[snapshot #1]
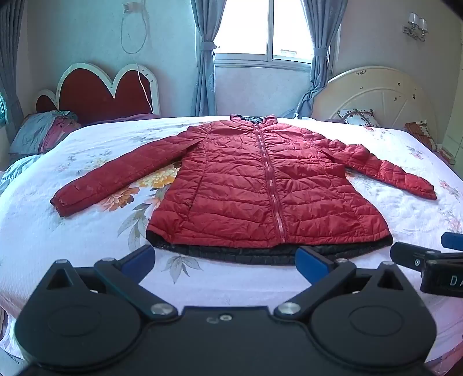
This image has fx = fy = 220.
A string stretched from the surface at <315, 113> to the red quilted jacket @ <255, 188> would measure 1576 mm.
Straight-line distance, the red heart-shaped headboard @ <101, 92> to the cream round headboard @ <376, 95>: 2491 mm.
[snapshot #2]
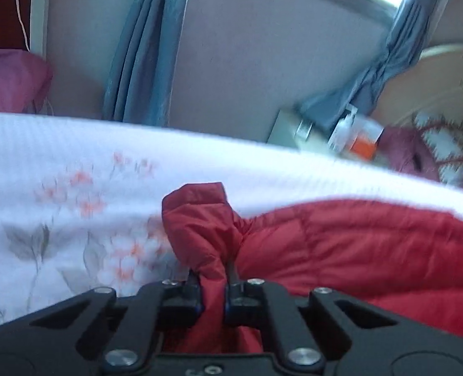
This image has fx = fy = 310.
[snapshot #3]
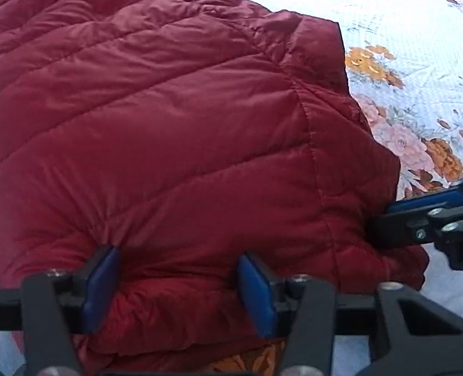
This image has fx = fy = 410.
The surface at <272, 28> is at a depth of 242 mm.
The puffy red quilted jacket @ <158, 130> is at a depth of 180 mm.
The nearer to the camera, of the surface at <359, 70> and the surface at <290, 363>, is the surface at <290, 363>.
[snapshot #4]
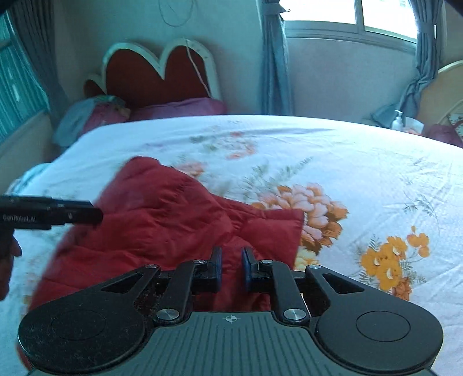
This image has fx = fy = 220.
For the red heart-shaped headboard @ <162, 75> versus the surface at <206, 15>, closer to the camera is the surface at <206, 15>.
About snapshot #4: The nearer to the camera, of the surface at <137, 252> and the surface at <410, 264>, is the surface at <137, 252>.
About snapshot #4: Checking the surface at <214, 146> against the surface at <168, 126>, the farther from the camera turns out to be the surface at <168, 126>.
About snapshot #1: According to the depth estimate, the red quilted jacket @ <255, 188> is 454 mm from the camera.
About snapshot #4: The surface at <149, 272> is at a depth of 79 mm.
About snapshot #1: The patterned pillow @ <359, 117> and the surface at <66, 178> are 2006 mm apart.
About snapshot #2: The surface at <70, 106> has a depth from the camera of 1155 mm.
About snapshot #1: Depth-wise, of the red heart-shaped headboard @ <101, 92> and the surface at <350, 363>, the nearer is the surface at <350, 363>.
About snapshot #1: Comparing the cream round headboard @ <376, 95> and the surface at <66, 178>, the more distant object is the cream round headboard @ <376, 95>.
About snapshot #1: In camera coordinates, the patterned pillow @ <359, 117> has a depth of 1556 mm.
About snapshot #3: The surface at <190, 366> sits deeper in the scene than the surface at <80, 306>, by 55 mm.
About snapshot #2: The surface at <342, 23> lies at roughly 1081 mm from the camera.
